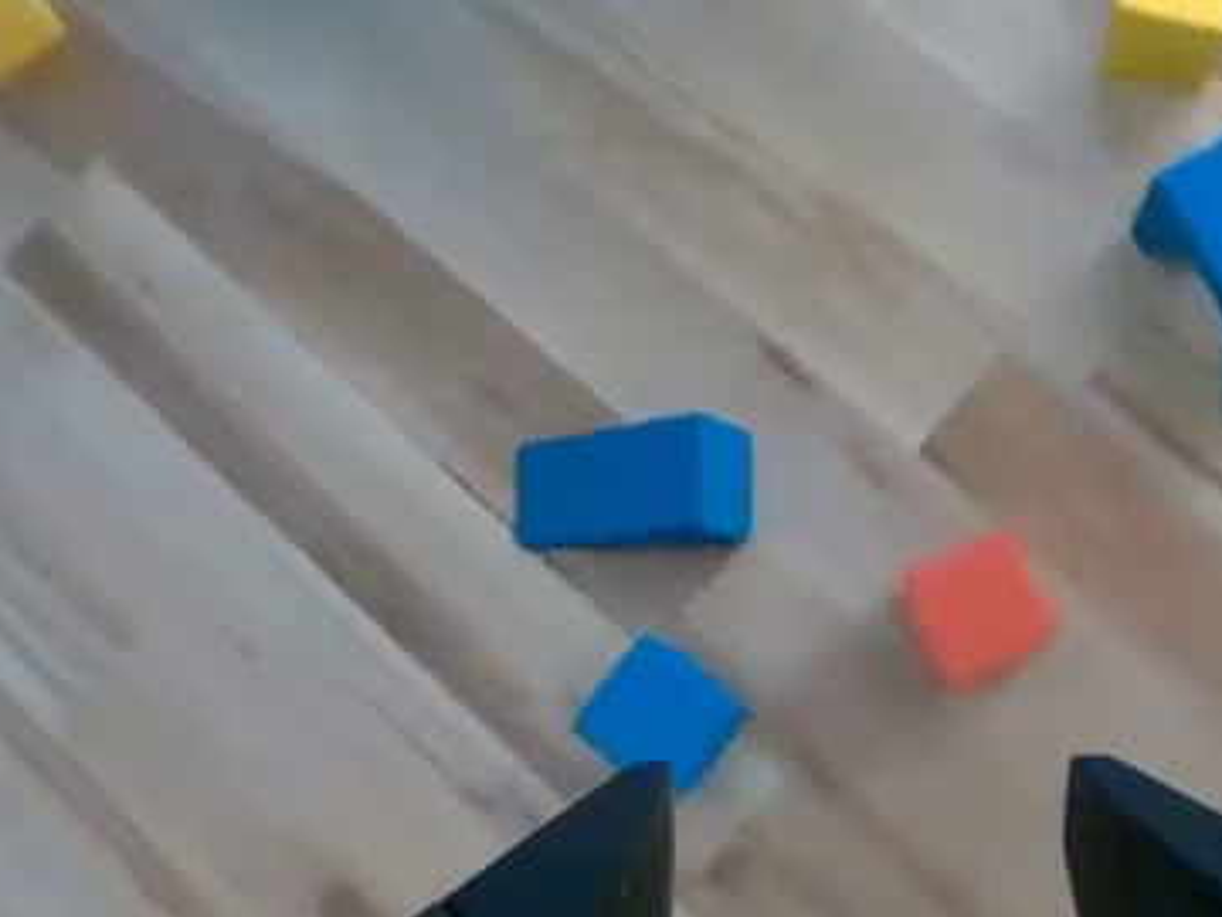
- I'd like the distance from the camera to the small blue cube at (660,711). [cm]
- 26.6 cm.
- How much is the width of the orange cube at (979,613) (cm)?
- 3.3 cm.
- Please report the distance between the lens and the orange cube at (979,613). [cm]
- 26.1 cm.
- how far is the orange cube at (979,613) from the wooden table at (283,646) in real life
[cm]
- 19.2 cm.
